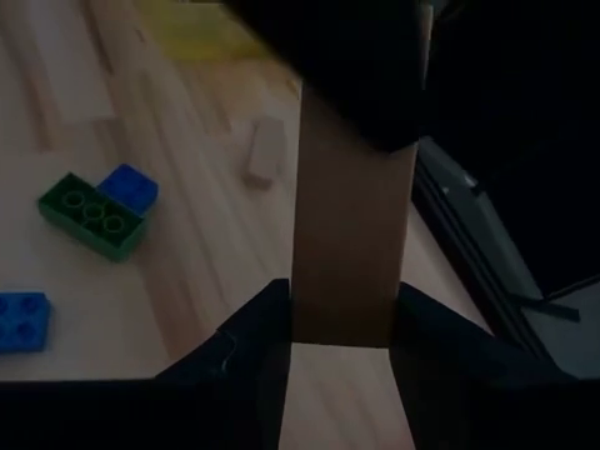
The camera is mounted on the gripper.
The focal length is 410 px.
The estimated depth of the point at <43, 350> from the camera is 25.1 cm.
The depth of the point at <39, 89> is 33.8 cm.
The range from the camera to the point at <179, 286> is 30.0 cm.
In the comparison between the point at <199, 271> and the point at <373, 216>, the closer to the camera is the point at <373, 216>.
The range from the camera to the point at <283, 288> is 10.0 cm.
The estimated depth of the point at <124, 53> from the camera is 38.9 cm.
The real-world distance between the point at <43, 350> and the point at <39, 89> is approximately 21.7 cm.
